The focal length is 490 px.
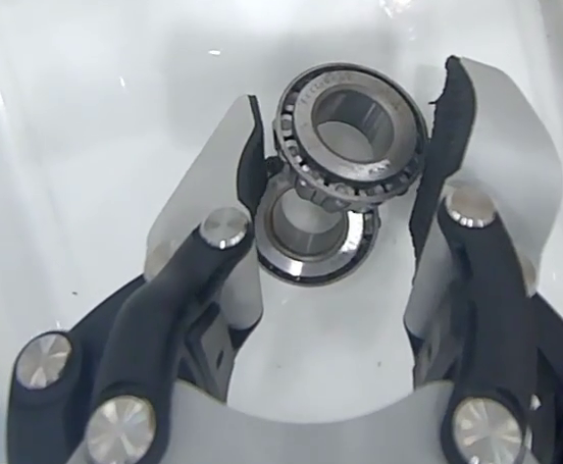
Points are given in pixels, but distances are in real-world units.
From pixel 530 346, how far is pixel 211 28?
0.358 feet

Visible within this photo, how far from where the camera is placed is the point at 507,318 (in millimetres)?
73

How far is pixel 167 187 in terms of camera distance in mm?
151

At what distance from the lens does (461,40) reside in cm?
11.8

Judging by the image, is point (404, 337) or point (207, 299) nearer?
point (207, 299)

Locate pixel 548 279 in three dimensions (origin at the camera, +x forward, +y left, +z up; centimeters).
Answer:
(13.8, -7.5, -1.4)

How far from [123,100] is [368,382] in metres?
0.112

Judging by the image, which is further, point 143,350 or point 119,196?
point 119,196

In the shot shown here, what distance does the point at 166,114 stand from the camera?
14.3 cm

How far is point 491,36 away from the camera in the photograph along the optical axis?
11.6 cm

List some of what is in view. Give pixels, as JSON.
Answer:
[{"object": "steel roller bearing", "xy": [350, 133]}]

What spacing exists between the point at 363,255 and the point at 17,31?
0.396 feet

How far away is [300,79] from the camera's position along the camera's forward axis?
0.111 meters

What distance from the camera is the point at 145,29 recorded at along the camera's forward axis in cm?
13.5

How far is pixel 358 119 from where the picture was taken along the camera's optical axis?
0.115 meters

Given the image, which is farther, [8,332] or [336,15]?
[8,332]

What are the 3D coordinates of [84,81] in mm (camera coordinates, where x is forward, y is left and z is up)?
(144, 59, 44)
